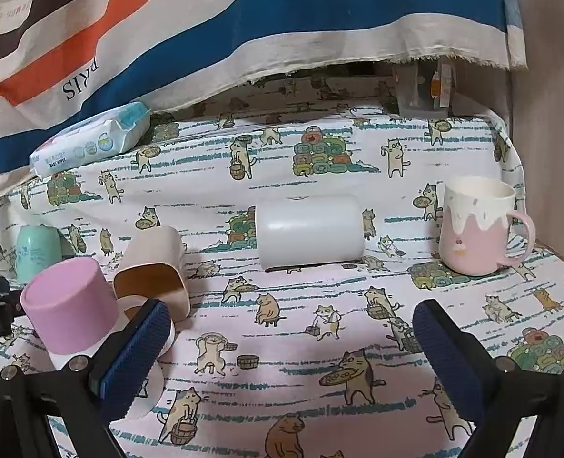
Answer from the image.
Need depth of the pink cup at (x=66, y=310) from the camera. Maybe 0.126m.
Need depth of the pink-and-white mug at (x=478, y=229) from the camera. Maybe 0.237m.
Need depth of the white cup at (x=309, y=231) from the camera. Maybe 0.293m.
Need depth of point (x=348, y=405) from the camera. Maybe 0.158m.
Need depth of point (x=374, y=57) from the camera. Maybe 0.325m.
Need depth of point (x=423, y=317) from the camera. Maybe 0.099m.
